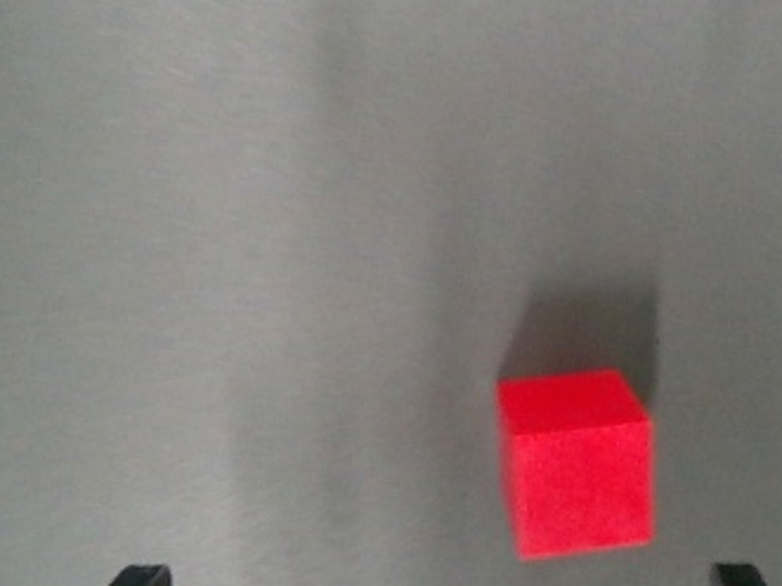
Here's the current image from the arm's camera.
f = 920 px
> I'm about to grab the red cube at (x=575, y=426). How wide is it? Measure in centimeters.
3.7 cm
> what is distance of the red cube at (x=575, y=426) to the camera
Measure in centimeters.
22.9 cm
